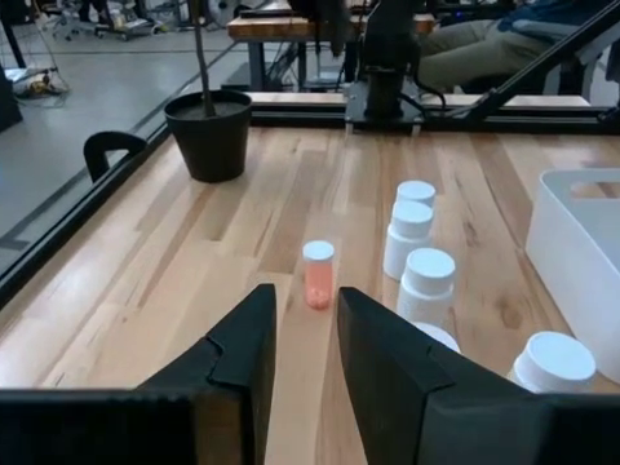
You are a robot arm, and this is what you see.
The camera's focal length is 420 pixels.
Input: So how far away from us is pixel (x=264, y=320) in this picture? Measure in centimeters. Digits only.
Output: 8.4
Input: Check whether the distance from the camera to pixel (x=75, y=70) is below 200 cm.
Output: nope
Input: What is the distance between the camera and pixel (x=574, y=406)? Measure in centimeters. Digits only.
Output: 3.6
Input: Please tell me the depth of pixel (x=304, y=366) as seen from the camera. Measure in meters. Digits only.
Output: 0.334
